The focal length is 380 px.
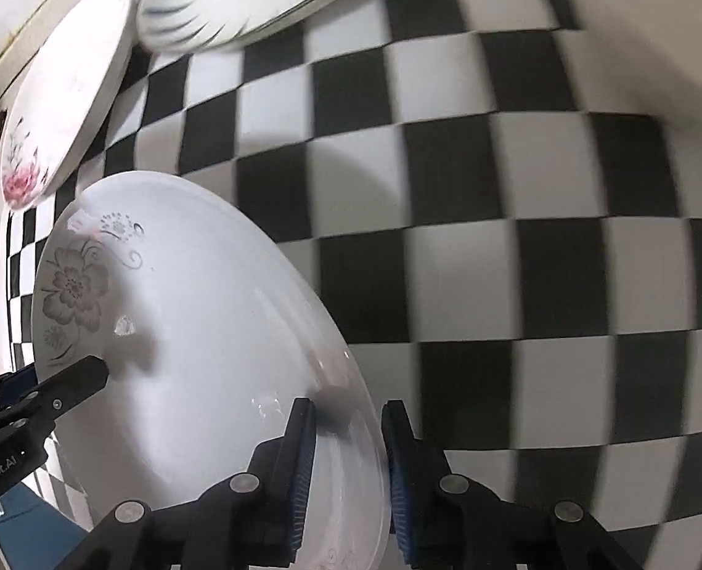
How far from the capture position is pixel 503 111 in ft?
0.401

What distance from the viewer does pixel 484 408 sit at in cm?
12.3

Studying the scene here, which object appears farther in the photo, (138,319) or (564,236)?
(138,319)

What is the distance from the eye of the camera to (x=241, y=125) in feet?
0.521

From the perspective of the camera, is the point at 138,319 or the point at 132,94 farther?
the point at 132,94

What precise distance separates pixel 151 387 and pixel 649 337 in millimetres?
204

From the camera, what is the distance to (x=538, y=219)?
4.65 inches

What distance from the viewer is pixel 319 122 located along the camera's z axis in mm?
146

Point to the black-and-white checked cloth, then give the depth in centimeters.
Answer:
(565, 265), 11.5 centimeters

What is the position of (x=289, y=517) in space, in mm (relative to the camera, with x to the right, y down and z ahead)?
(-12, 47, 66)

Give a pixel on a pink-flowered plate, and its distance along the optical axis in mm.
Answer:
[60, 99], 230 mm

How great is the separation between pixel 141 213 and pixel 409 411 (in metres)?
0.121

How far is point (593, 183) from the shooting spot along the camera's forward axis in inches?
4.36

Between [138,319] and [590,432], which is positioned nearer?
[590,432]

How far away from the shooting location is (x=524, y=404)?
117mm

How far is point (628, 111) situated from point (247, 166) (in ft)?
0.523

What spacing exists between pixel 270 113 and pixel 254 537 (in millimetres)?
157

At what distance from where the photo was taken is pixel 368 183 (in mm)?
138

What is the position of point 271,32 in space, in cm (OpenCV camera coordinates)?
(-3.8, -12.6, 15.6)
